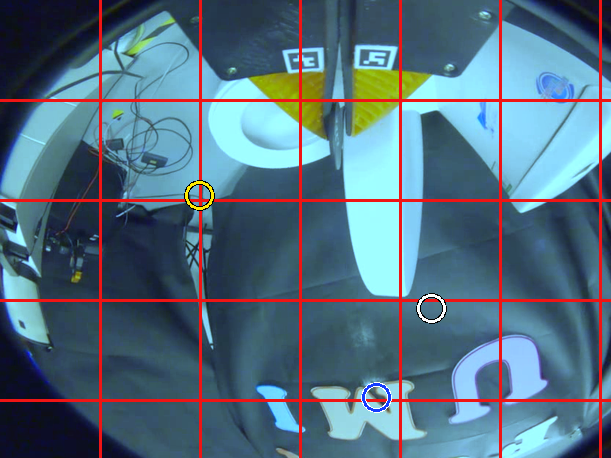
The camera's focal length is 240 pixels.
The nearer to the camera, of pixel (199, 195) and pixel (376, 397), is pixel (376, 397).
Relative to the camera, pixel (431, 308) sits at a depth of 0.563 metres.
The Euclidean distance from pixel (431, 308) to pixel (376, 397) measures 0.381 metres.
